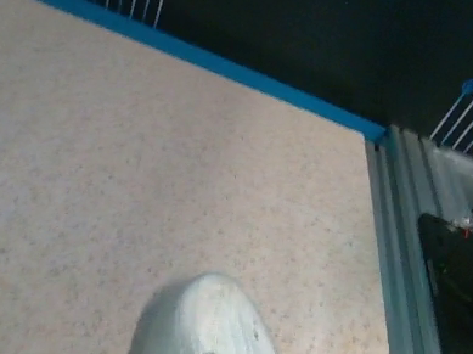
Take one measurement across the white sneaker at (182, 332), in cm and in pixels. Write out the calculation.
Physical size ≈ 8.9 cm
Endpoints: (135, 332), (268, 334)
Apparent size = √((268 − 135)² + (334 − 332)²) = 133 px
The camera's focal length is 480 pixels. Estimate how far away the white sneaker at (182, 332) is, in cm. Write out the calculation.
Distance = focal length × physical size / apparent size = 480 × 8.9 / 133 = 32.1 cm
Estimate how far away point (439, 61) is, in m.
0.616
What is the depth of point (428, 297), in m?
0.423
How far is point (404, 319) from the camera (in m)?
0.401
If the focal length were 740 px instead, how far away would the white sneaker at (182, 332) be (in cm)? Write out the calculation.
Distance = focal length × physical size / apparent size = 740 × 8.9 / 133 = 49.5 cm
